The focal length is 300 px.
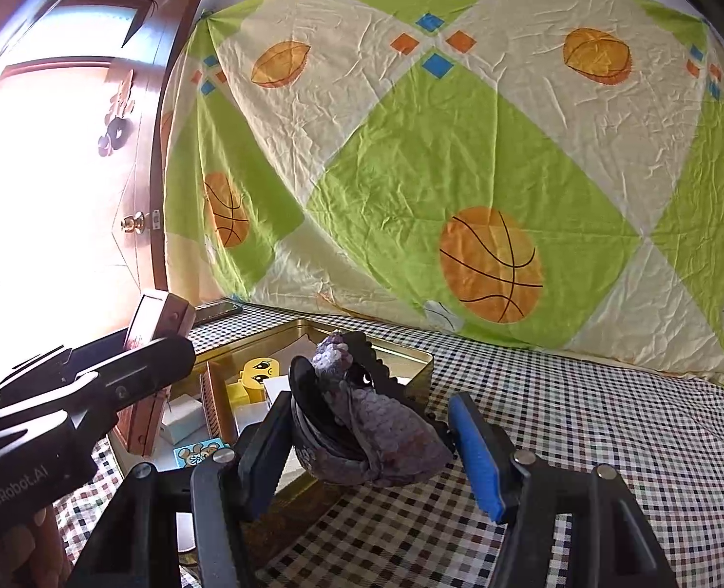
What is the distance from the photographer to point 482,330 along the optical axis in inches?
16.73

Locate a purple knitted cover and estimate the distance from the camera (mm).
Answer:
[369, 422], 92 mm

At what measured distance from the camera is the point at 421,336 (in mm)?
465

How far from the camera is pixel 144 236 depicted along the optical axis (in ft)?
2.198

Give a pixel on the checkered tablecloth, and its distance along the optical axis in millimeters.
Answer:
(588,422), 233 millimeters

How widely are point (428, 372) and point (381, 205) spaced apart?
0.263 meters

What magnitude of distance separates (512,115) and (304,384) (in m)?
0.429

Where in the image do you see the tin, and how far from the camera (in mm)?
[408, 359], 313 mm

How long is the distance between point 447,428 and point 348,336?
56 millimetres

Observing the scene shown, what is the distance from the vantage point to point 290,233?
535mm

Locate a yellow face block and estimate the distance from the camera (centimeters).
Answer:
(257, 371), 28.1 centimeters

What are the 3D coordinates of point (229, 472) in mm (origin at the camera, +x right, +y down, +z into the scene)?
(-37, 48, 66)

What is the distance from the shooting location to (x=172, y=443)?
7.68 inches

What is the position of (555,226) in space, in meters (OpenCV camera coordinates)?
(0.259, -0.097, 0.338)

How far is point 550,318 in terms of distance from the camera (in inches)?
14.37

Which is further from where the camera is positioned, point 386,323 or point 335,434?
point 386,323

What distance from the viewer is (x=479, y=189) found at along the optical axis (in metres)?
0.372

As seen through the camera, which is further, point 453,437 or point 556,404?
point 556,404

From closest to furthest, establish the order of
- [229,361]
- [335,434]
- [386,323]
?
[335,434], [229,361], [386,323]

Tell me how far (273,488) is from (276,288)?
51.6 cm

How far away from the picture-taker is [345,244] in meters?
0.490
